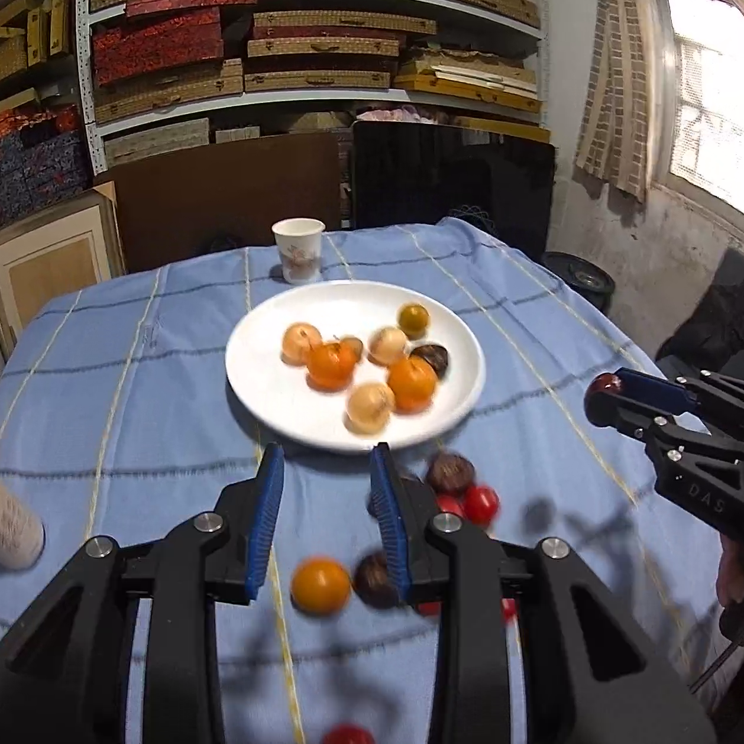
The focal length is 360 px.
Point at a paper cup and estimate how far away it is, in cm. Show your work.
Pixel: (295, 235)
Edges: (279, 254), (320, 246)
Apparent span = √((320 - 279)² + (254 - 246)²) = 42 px
Actual span ≈ 5.8 cm
Distance = focal length × actual span / apparent span = 360 × 5.8 / 42 = 49.7 cm
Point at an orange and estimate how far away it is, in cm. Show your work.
Pixel: (413, 379)
Edges: (404, 358), (422, 409)
Apparent span = √((422 - 404)² + (409 - 358)²) = 54 px
Actual span ≈ 4.8 cm
Distance = focal length × actual span / apparent span = 360 × 4.8 / 54 = 32.0 cm
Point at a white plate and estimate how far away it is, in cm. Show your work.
Pixel: (272, 390)
Edges: (226, 366), (484, 366)
Apparent span = 484 - 226 = 258 px
Actual span ≈ 24.7 cm
Distance = focal length × actual span / apparent span = 360 × 24.7 / 258 = 34.5 cm
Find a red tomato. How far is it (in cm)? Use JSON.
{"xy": [482, 505], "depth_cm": 23.1}
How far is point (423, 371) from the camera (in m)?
0.307
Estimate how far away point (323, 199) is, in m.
1.243
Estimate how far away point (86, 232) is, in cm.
101.5
